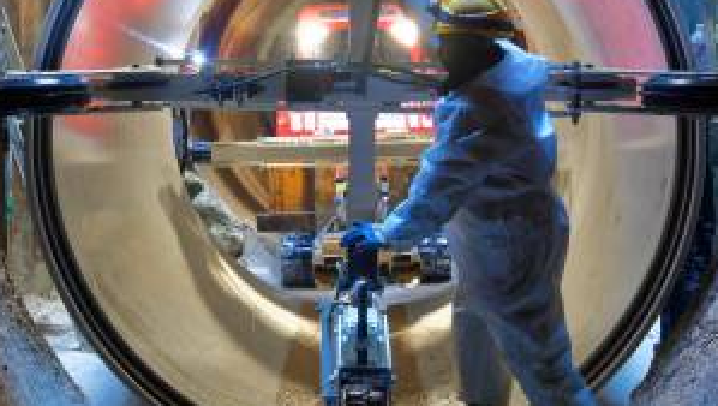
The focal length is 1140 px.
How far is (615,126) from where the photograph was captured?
4024 millimetres

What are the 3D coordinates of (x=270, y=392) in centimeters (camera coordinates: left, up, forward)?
(32, -68, 413)

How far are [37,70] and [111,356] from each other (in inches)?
33.6

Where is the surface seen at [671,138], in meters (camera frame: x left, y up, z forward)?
(-0.94, 0.20, 3.45)

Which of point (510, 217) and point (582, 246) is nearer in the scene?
point (510, 217)

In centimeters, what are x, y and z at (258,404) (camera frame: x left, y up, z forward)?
(35, -69, 394)

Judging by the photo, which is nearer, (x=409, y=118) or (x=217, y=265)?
(x=217, y=265)

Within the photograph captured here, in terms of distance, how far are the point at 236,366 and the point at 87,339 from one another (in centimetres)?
98

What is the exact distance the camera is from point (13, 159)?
5.00 meters

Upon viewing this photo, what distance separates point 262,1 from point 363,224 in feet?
17.8

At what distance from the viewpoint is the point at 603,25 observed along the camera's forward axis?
3908mm

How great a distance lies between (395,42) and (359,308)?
574 cm

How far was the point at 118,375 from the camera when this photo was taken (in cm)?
333

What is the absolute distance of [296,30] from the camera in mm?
9203

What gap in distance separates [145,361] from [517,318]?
1.10 meters

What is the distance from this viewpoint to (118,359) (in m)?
3.32

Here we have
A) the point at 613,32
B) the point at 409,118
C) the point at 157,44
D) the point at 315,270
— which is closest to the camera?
the point at 613,32

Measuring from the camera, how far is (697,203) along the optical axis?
3348 millimetres

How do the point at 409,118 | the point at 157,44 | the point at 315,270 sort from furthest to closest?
the point at 409,118
the point at 315,270
the point at 157,44

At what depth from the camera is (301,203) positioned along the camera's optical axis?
7866 mm

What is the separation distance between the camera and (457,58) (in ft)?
11.3

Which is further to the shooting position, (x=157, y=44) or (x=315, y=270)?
(x=315, y=270)

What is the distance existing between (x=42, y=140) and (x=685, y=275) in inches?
79.9
